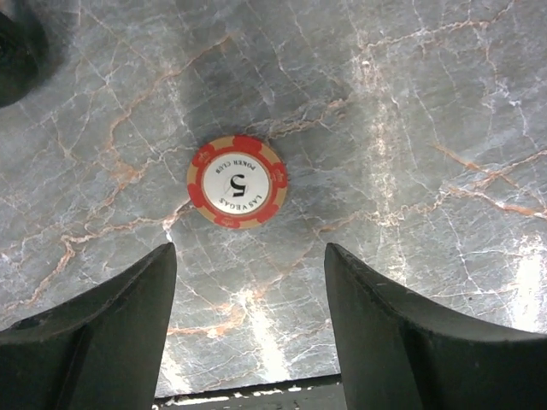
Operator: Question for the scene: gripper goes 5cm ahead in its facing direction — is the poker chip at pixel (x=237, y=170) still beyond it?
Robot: No
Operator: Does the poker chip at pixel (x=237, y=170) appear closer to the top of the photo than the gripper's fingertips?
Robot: Yes
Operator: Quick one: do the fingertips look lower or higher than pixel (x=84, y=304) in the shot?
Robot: Higher
